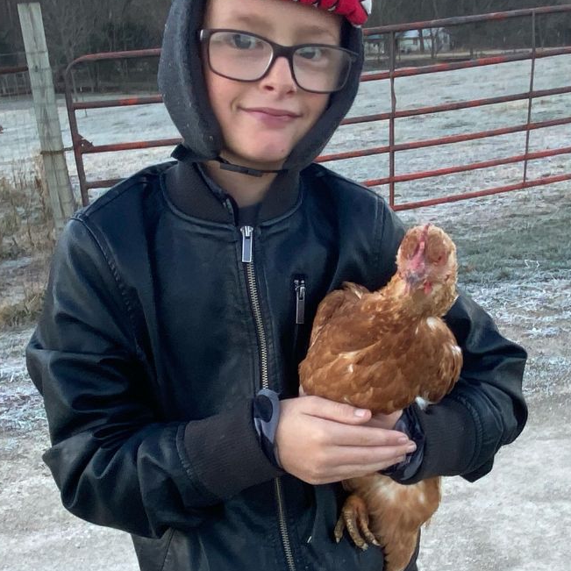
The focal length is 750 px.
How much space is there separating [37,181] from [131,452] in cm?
780

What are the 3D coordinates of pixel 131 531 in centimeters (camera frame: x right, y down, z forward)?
(-27, 43, 132)

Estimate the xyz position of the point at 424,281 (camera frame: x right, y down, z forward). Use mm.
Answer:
(249, -7, 1351)

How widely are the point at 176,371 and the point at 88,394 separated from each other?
18cm

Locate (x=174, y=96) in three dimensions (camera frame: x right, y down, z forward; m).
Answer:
(-0.20, -0.35, 1.36)

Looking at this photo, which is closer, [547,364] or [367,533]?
[367,533]

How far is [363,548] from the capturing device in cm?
147

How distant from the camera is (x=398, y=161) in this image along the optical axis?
10.2m

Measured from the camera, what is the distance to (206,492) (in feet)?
4.05

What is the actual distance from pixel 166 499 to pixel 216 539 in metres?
0.19

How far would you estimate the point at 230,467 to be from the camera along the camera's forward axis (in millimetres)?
1213

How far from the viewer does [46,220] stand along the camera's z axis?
7643 mm

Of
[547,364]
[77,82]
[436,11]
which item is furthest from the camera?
[436,11]

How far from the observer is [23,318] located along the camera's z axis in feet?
16.0

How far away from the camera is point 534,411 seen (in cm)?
351

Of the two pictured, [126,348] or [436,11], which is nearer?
[126,348]

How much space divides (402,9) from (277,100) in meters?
41.3

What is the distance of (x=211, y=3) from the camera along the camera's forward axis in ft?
4.38

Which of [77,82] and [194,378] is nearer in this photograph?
[194,378]

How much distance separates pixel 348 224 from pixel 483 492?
186 centimetres

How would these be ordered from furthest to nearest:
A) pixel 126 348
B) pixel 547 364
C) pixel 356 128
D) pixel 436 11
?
pixel 436 11
pixel 356 128
pixel 547 364
pixel 126 348

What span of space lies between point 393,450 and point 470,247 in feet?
15.8

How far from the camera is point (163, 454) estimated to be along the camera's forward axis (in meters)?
1.23
